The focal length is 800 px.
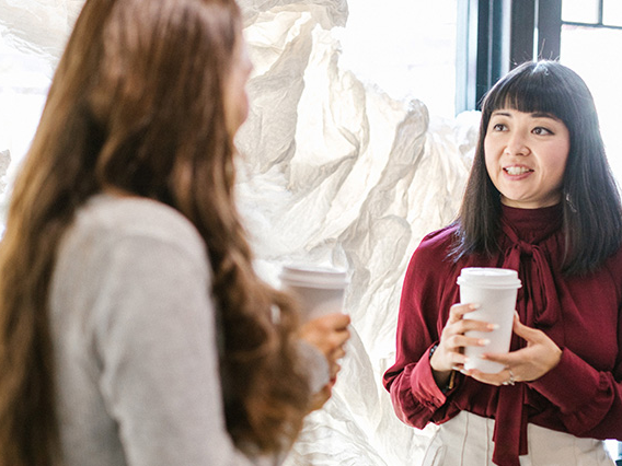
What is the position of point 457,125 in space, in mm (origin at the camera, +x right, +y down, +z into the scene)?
(396, -293, 2186)

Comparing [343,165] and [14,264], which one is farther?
[343,165]

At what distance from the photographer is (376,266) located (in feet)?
6.56

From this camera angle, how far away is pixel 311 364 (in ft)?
2.74

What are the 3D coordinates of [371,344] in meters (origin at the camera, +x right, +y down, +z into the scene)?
(0.15, 0.28, 2.03)

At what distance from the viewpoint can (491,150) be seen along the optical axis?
1540 millimetres

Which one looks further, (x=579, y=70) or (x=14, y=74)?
(x=579, y=70)

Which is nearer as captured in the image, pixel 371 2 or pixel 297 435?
pixel 297 435

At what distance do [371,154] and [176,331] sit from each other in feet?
4.52

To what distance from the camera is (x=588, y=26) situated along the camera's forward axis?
2511 mm

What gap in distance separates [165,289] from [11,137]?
1.39 m

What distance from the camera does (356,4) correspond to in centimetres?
222

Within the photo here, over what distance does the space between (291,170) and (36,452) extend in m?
1.29

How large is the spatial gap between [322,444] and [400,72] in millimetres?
1076

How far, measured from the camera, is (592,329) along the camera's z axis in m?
1.44

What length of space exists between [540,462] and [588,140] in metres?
0.60

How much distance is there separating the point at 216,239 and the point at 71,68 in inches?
8.3

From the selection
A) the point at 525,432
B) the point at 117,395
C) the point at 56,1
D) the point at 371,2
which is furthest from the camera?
the point at 371,2

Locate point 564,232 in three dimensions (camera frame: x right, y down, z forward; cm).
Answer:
(47, 0, 151)

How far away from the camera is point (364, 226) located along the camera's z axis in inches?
77.9

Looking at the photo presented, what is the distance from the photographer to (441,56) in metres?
2.41

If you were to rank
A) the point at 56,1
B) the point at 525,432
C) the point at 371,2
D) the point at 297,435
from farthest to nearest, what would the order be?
the point at 371,2
the point at 56,1
the point at 525,432
the point at 297,435

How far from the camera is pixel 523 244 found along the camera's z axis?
151 centimetres
